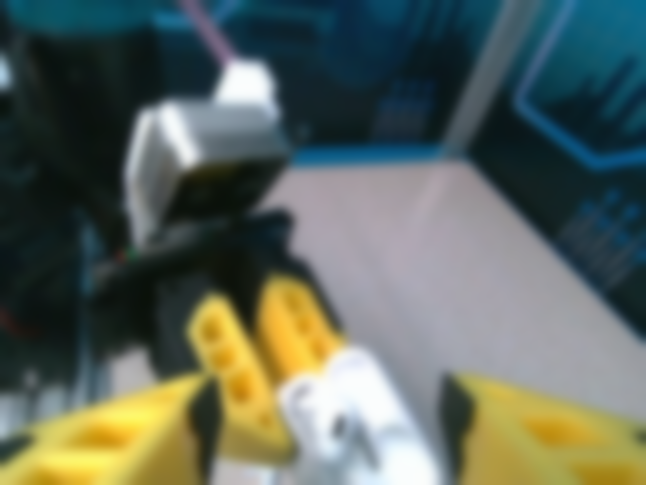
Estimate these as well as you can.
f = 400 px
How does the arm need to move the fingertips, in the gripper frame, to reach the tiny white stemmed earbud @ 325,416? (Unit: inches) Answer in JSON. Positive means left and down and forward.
{"left_in": 0.0, "down_in": 1.5, "forward_in": 1.0}
